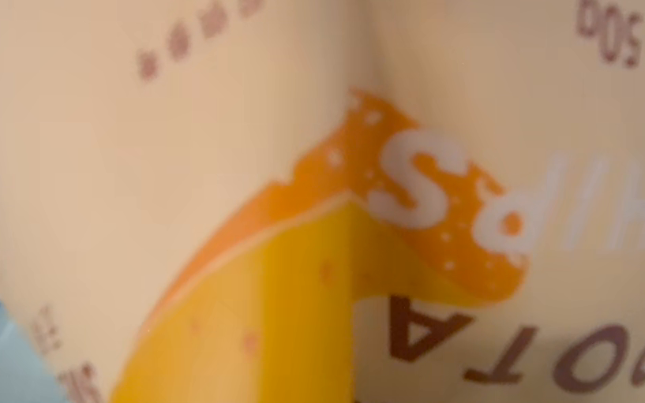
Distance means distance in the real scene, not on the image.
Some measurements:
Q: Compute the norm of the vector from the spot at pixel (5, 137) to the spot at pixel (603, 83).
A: About 0.069 metres.
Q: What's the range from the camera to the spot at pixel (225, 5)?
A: About 0.045 metres.
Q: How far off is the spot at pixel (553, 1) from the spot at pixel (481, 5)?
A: About 0.009 metres.
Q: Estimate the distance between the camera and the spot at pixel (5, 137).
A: About 0.059 metres.
